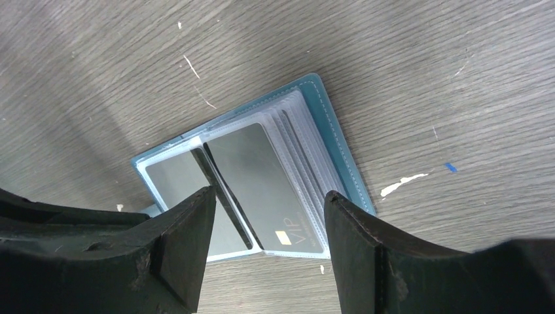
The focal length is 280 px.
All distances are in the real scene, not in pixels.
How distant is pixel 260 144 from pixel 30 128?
0.229 meters

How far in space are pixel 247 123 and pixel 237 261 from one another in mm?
135

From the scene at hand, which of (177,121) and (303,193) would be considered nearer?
(303,193)

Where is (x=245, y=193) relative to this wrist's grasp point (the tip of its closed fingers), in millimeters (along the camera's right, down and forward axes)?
(-15, 3, 29)

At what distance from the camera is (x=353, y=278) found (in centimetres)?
9.5

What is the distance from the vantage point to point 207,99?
0.186 meters

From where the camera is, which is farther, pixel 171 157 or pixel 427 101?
pixel 171 157

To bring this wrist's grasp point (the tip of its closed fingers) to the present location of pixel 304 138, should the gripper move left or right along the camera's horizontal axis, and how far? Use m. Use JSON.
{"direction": "right", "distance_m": 0.020}

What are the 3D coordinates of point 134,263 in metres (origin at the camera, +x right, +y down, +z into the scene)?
(-0.032, 0.023, 0.064)

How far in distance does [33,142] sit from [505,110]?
1.159 feet

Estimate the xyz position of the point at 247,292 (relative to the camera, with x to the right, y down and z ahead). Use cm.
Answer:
(-2.4, 11.6, 24.9)

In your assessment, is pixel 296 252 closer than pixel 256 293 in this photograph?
Yes

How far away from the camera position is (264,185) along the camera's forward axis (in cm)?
16.6

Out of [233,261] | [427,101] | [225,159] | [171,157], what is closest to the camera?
[427,101]

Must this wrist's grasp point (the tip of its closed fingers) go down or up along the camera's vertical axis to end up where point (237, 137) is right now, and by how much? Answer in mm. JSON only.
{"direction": "up", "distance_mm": 31}

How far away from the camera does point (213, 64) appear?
0.176 meters

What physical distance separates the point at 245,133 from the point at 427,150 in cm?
10.2

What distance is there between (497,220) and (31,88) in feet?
1.137

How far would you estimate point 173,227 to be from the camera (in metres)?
0.091

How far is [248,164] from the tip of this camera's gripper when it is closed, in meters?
0.025

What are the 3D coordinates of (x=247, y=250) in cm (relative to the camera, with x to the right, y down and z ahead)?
(-1.9, 6.6, 20.8)

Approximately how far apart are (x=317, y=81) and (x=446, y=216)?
11.2cm

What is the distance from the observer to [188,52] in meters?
0.178

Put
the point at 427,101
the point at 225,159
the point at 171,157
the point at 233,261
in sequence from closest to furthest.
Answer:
the point at 427,101
the point at 225,159
the point at 171,157
the point at 233,261

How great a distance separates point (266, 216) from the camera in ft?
0.586

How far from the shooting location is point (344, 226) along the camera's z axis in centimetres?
10.7

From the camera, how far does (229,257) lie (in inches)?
8.68
